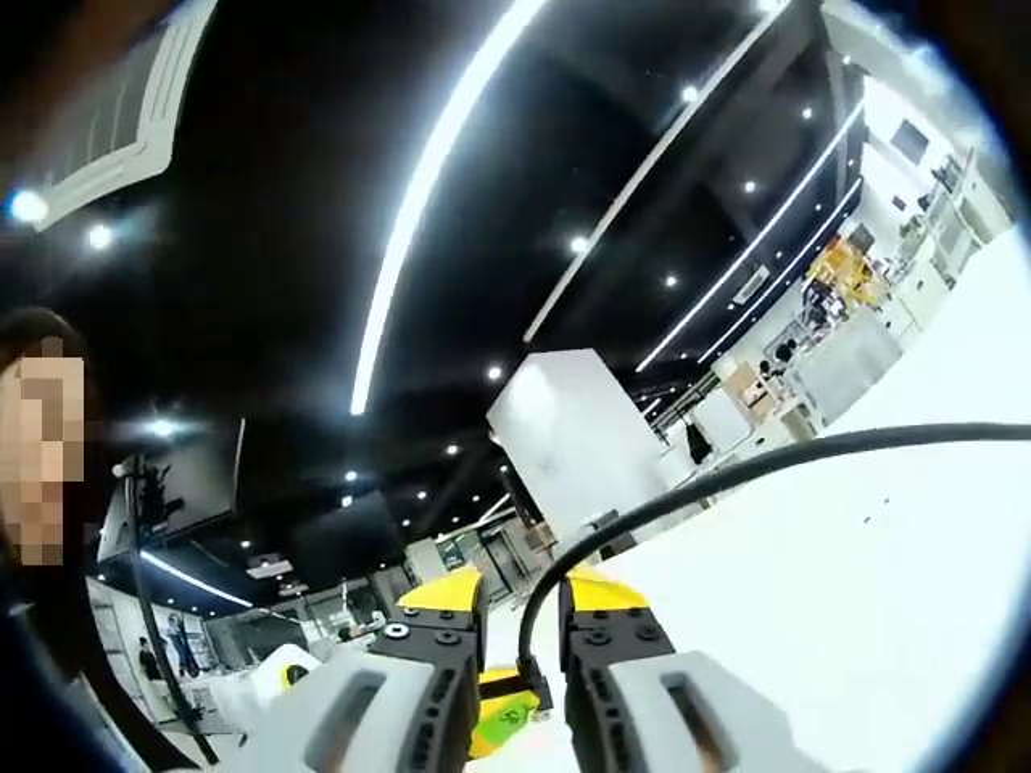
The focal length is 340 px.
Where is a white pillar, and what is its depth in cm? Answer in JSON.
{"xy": [582, 446], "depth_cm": 289.9}
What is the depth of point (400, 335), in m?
2.671
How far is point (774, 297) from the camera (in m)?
4.714
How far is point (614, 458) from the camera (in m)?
2.889
